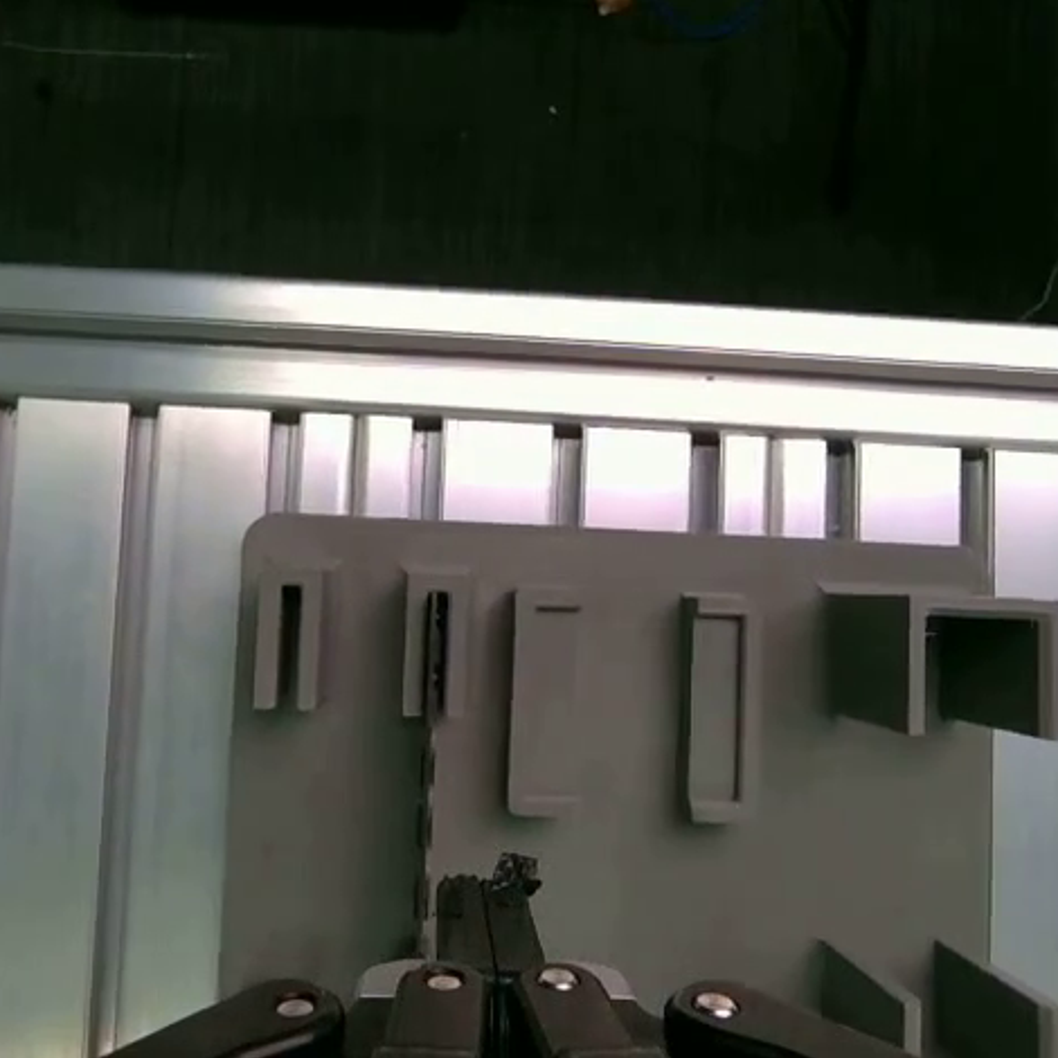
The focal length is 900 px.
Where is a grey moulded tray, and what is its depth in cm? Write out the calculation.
Pixel: (728, 734)
Endpoints: (233, 766), (990, 804)
Span in the image = √((990 − 233)² + (804 − 766)²) = 758 px
Real span ≈ 20.8 cm
Depth = focal length × real span ÷ span in the image = 900 × 20.8 ÷ 758 = 24.7 cm
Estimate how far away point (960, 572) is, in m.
0.250
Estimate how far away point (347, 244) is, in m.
1.069
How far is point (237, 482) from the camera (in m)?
0.248
